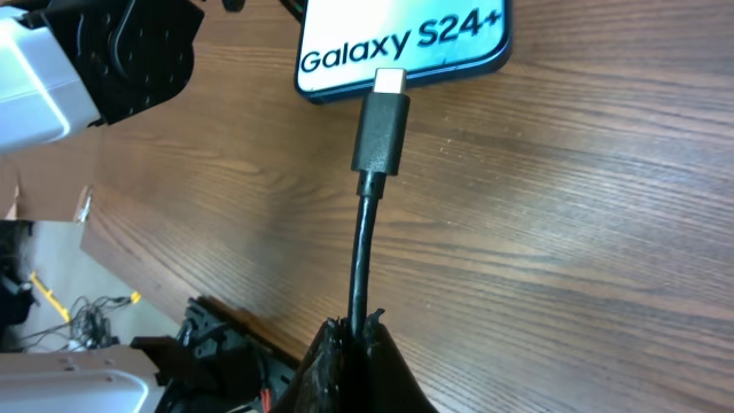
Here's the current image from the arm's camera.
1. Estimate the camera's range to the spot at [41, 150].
0.676 metres
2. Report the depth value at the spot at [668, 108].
0.279 metres
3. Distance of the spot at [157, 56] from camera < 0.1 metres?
no
